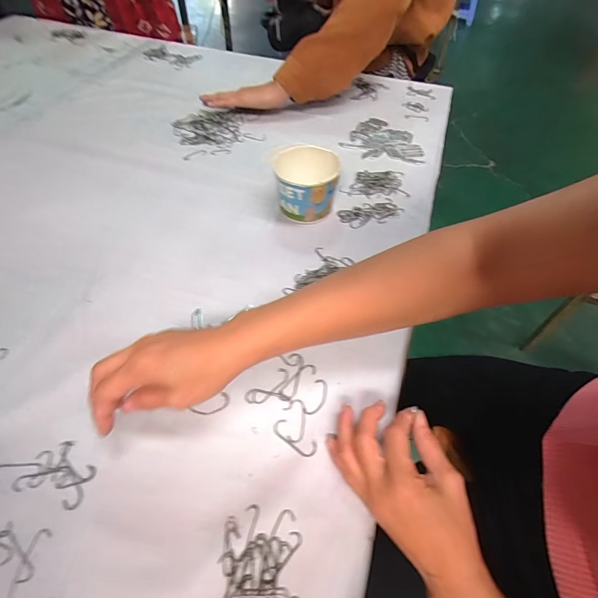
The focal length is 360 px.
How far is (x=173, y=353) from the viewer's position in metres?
0.273

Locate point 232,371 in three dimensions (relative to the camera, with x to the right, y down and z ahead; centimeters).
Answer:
(-5.2, 5.7, 28.2)

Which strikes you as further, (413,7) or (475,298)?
(413,7)

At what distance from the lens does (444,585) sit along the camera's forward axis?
0.256 m

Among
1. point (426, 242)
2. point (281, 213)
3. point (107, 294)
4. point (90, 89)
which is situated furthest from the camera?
point (90, 89)

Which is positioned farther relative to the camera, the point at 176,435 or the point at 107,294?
the point at 107,294

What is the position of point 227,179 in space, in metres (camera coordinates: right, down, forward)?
(-0.115, -0.190, 0.578)

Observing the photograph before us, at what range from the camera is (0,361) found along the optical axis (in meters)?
0.385

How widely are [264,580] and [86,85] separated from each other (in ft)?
3.118

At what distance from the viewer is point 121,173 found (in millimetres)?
582

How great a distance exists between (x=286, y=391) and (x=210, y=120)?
1.841ft

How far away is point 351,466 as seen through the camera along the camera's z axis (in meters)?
0.297

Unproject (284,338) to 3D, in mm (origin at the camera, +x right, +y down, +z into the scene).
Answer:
(-12, 31, 286)

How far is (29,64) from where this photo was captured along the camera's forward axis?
2.715 feet

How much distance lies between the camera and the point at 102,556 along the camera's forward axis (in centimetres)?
28.3

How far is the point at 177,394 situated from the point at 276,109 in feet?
2.015

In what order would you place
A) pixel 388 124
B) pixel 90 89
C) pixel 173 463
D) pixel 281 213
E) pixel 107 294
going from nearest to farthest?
1. pixel 173 463
2. pixel 107 294
3. pixel 281 213
4. pixel 388 124
5. pixel 90 89

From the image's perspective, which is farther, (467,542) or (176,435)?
(176,435)

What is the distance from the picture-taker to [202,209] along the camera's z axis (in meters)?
0.534

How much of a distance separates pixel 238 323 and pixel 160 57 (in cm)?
88.8

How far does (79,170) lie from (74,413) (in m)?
0.425

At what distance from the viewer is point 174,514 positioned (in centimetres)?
30.3

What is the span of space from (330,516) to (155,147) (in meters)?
0.619
